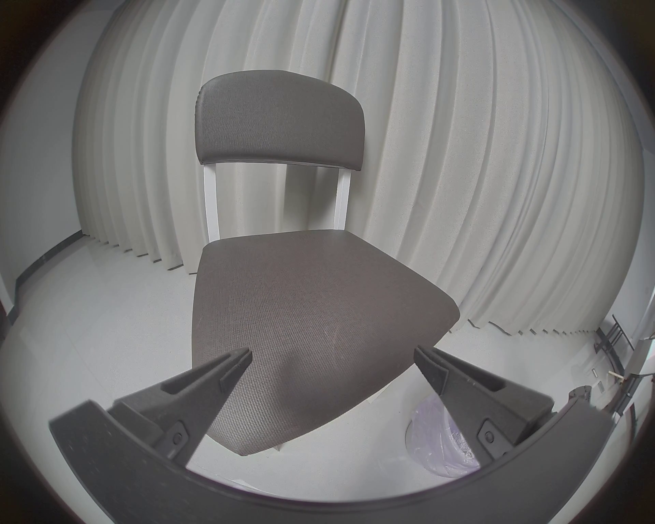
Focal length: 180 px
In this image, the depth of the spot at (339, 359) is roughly 150 mm.
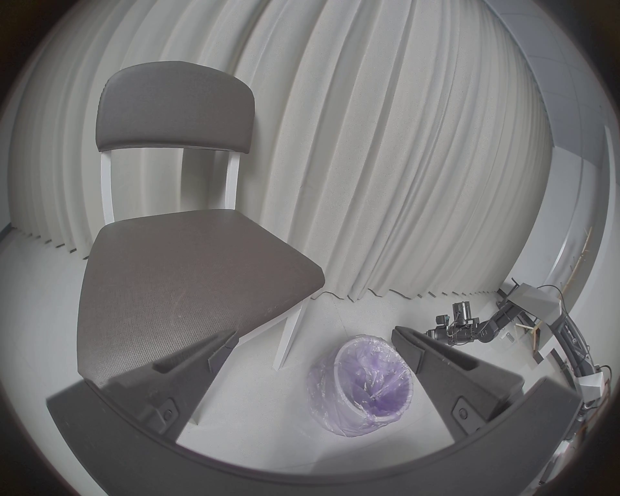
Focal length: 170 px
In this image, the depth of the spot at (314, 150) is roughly 510 mm.
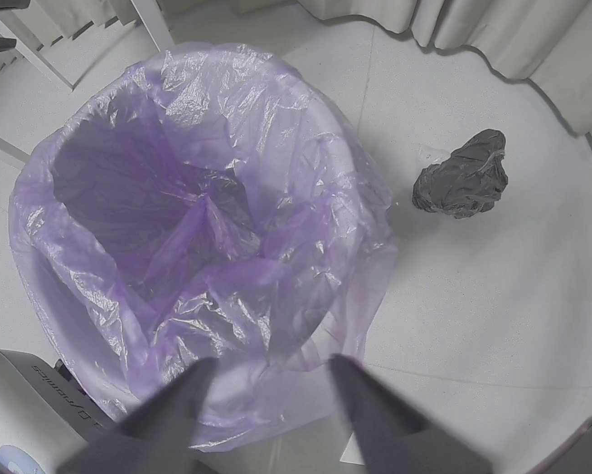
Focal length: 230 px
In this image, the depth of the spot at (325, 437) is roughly 280 mm.
